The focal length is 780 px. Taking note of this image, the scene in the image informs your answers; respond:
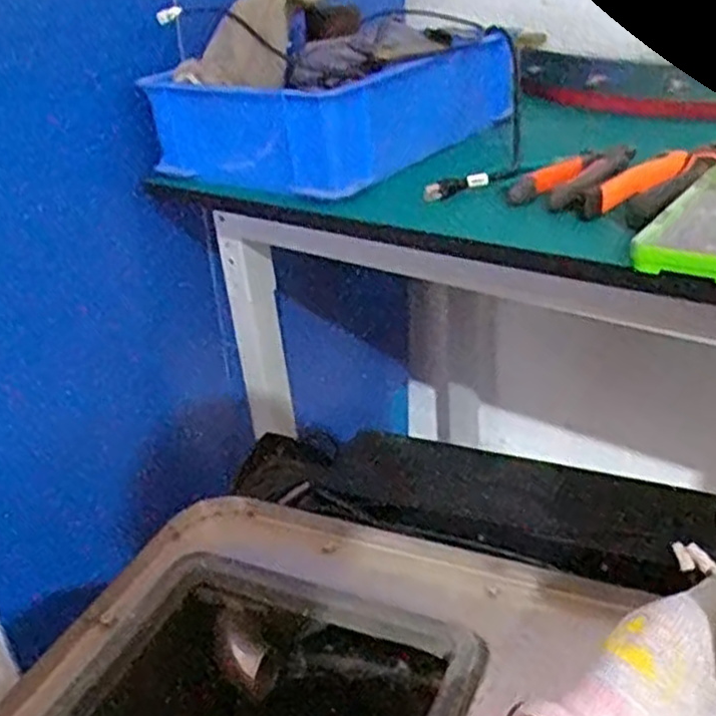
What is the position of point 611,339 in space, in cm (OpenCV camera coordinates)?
(44.2, -3.2, 136.3)

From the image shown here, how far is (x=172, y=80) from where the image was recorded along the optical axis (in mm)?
736

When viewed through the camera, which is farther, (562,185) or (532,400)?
(532,400)

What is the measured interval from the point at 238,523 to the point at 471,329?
0.898m

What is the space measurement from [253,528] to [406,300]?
2.784ft

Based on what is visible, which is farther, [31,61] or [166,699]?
[31,61]

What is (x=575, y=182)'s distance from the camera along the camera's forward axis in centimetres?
63.6

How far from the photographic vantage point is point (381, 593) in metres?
0.480

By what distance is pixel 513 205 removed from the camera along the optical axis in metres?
0.624

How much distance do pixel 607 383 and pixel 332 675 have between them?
3.371 ft

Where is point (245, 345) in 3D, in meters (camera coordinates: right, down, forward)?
(-0.132, -0.015, 0.913)

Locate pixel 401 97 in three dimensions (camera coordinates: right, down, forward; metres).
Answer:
(0.041, -0.243, 0.730)

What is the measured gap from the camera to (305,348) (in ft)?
4.293

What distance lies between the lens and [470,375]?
1.410 m

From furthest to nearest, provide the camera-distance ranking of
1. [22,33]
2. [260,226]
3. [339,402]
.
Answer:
[339,402], [260,226], [22,33]

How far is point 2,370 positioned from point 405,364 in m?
0.760

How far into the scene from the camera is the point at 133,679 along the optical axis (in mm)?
442

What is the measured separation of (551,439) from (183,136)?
91.0 cm

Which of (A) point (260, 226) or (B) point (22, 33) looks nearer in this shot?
(B) point (22, 33)

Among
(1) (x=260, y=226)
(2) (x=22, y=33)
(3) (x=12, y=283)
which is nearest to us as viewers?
(2) (x=22, y=33)

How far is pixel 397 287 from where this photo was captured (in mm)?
1326

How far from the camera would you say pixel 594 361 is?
1377 mm

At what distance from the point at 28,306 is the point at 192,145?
22.5cm
